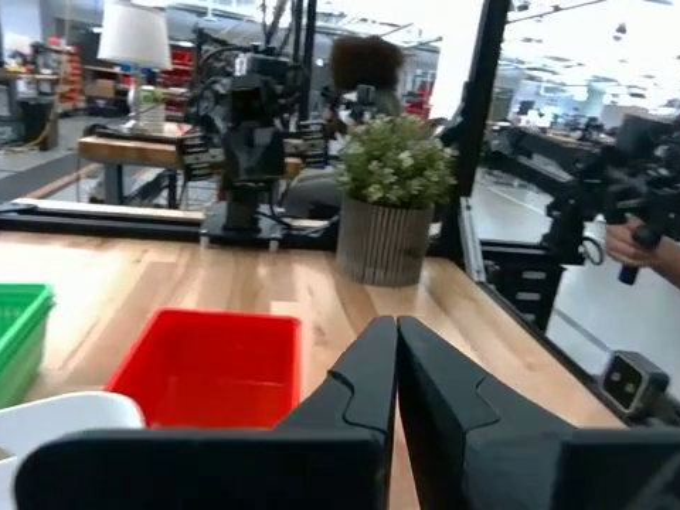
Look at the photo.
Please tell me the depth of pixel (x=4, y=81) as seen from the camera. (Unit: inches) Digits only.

182.8

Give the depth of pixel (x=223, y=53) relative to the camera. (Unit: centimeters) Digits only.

61.2

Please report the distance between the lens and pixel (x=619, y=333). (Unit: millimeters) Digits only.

2649

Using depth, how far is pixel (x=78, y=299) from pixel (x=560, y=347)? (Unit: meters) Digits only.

0.554

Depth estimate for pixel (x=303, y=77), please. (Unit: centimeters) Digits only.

61.0

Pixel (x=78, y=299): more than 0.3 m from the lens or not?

Yes.

